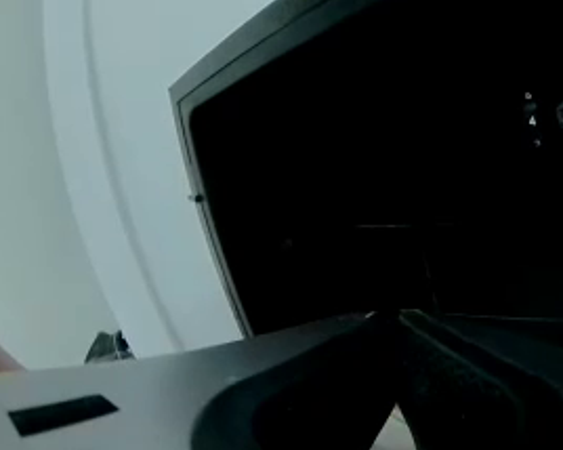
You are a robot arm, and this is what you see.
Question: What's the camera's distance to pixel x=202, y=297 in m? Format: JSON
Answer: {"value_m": 0.735}

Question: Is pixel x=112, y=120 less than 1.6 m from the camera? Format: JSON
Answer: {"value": true}

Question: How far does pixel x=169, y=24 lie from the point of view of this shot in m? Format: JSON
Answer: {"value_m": 0.629}

